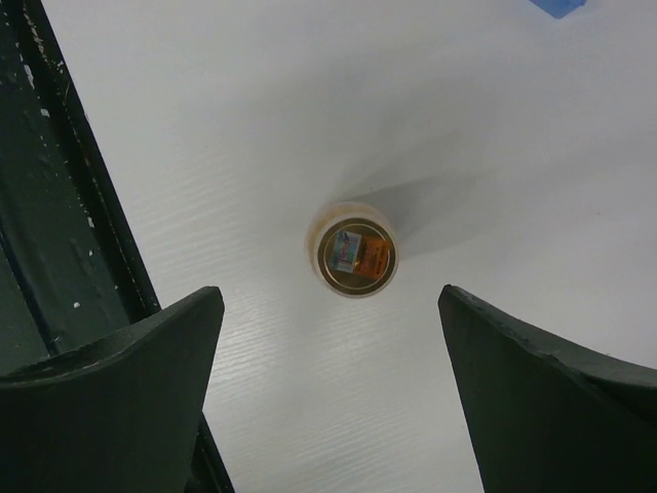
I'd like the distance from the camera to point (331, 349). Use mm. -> approx. 286 mm
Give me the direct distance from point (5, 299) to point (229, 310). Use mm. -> approx. 153 mm
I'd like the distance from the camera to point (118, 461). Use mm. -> approx. 79 mm
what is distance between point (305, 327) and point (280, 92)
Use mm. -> approx. 161 mm
